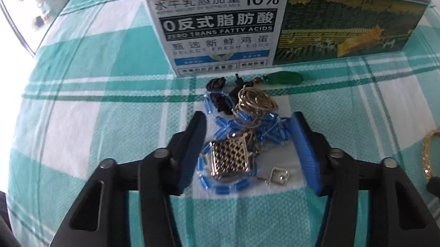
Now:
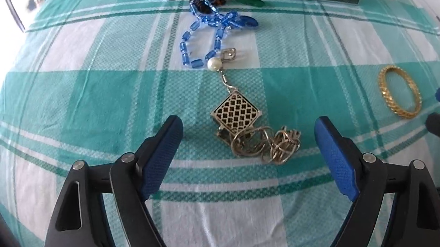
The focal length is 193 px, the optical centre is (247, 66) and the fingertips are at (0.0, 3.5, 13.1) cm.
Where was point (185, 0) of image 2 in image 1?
[198, 77]
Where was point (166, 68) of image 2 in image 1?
[190, 196]
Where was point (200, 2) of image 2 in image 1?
[219, 100]
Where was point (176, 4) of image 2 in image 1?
[186, 85]
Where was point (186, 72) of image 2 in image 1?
[216, 202]
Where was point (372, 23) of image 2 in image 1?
[417, 75]
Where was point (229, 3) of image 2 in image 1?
[258, 85]
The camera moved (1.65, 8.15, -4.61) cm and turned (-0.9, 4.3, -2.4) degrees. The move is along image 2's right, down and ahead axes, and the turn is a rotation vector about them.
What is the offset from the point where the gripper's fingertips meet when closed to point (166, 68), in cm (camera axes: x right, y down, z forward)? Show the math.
In image 1: (190, 196)
Lens distortion: too large to triangulate
Estimated depth ~ 14.7 cm
Right of the camera ~ -6.6 cm
Down from the camera ~ 0.1 cm
Offset = (right, down, depth) - fingertips = (-6.6, 0.1, 14.7) - (0.0, 3.5, 13.1) = (-6.6, -3.4, 1.6) cm
Is that point where the fingertips would close? no
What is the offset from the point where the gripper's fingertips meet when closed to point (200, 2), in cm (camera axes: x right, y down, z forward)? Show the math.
In image 1: (219, 100)
Lens distortion: small
Corrected for the turn = (219, 100) rotated by (0.9, -4.3, 2.4) degrees = (203, 96)
Disparity in y = 96 - 2 = 94 px
Pixels from centre = 96 - 66 = 30 px
Depth = (focal length * move down - pixels from centre * move ahead) / disparity = (193 * 8.15 - 30 * (-4.61)) / 94 = (1572.95 - (-138.3)) / 94 = 1711.25 / 94 = 18.2 cm
Right of the camera ~ -4.7 cm
Down from the camera ~ -6.4 cm
Offset = (right, down, depth) - fingertips = (-4.7, -6.4, 18.2) - (0.0, 3.5, 13.1) = (-4.7, -9.9, 5.1) cm
Is that point where the fingertips would close? no
